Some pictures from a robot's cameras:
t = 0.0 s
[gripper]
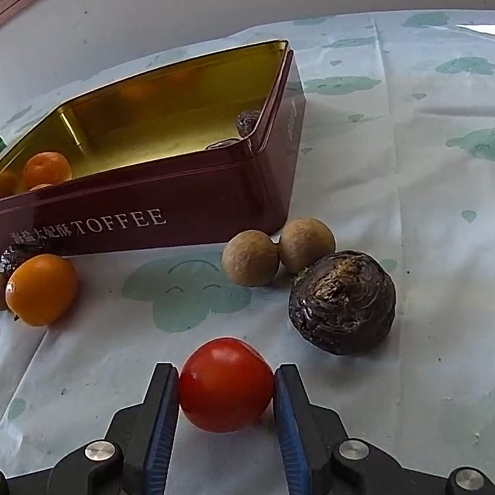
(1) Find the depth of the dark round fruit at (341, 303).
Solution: Approximately 0.122 m.
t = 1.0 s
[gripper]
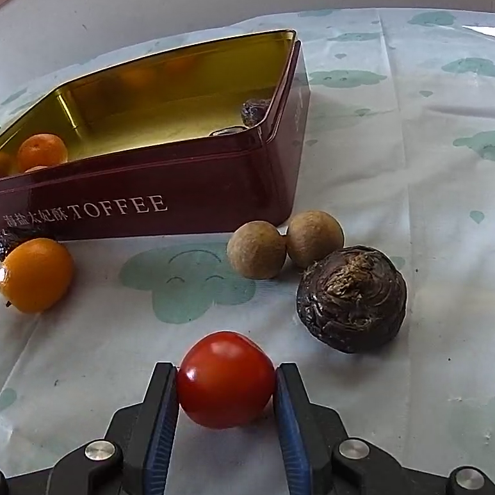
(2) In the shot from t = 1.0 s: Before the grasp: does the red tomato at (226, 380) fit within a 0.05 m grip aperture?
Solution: Yep.
